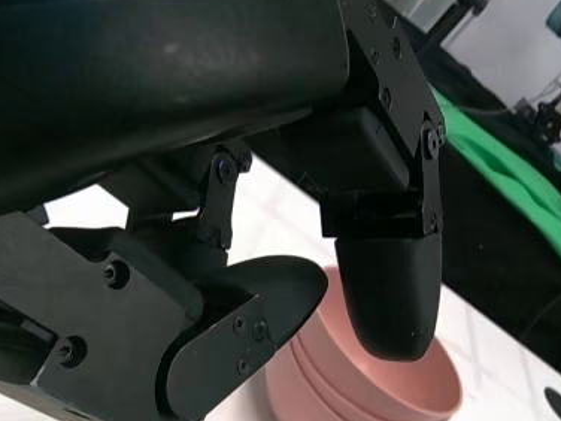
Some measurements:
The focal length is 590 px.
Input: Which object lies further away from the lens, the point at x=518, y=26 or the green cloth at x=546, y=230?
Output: The point at x=518, y=26
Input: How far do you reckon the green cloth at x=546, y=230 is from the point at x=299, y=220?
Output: 1.6 ft
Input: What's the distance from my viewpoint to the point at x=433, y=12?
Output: 5.3 ft
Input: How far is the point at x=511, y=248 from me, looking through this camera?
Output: 2.9 ft
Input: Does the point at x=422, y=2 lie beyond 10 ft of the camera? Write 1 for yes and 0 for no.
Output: 0
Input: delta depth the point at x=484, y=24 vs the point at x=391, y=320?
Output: 5.8 ft
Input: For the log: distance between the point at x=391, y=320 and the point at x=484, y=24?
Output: 6.5 ft
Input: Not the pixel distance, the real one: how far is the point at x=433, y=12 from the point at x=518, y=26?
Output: 1.4 ft
